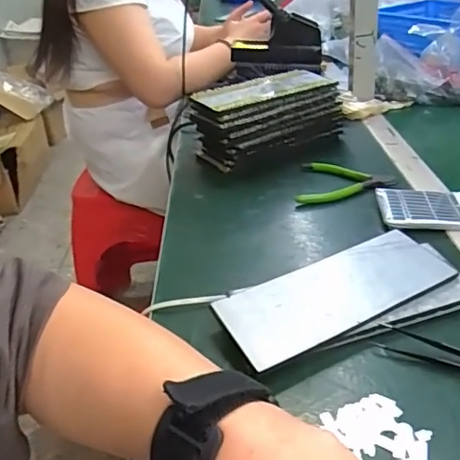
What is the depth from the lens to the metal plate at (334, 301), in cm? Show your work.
Opposite edges: (231, 338), (429, 247)
Actual size across the view ≈ 18.5 cm
Size in pixels = √((429 - 231)² + (338 - 247)²) = 218 px
Focal length ≈ 520 px
Distance from the camera = focal length × actual size / size in pixels = 520 × 18.5 / 218 = 44.1 cm
